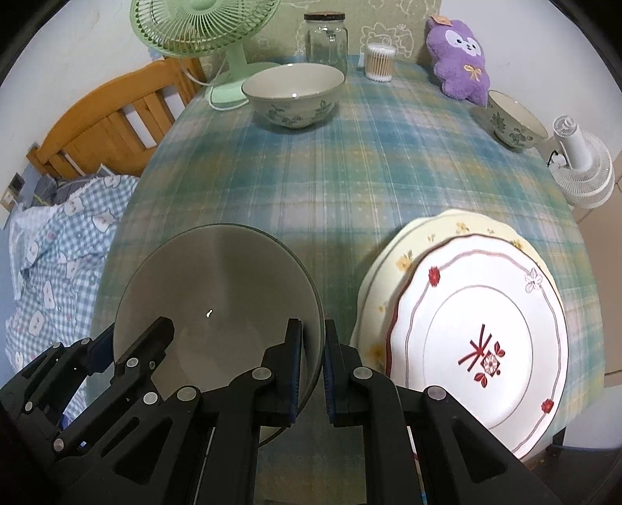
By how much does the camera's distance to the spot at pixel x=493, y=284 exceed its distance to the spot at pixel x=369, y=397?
3.4 inches
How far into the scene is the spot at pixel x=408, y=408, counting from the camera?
2.5 inches
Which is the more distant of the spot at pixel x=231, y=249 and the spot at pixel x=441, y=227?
The spot at pixel x=441, y=227
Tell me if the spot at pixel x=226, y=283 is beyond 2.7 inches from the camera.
Yes
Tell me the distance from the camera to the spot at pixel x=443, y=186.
9.0 inches
